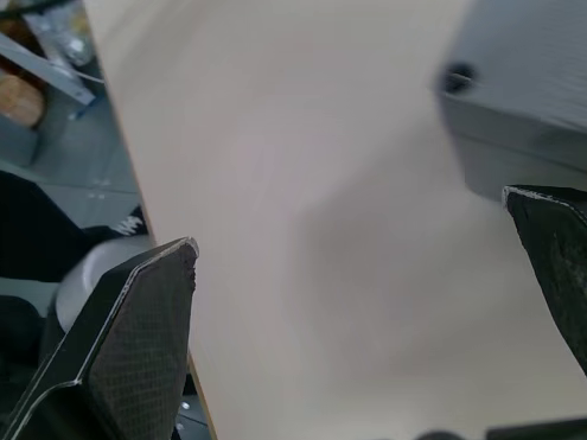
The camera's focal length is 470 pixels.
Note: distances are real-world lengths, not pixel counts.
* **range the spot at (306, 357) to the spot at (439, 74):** 0.08 metres
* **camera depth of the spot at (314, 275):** 0.14 metres
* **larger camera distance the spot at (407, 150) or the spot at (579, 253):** the spot at (407, 150)
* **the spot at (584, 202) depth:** 0.08 metres
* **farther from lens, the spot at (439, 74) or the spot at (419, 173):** the spot at (419, 173)
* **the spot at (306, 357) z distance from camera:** 0.13 metres
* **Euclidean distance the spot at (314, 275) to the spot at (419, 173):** 0.04 metres
